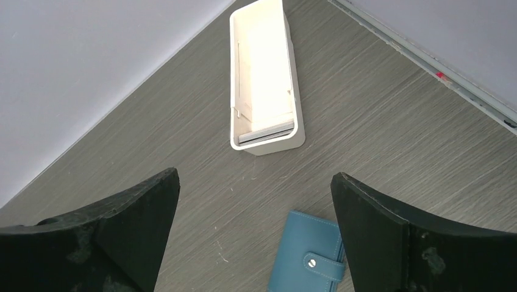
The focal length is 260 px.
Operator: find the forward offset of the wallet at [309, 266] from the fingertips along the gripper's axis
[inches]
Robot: approx. 0.2 in
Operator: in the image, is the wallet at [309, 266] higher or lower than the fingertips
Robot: lower
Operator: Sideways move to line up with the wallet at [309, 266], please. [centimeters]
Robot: 6.1 cm right
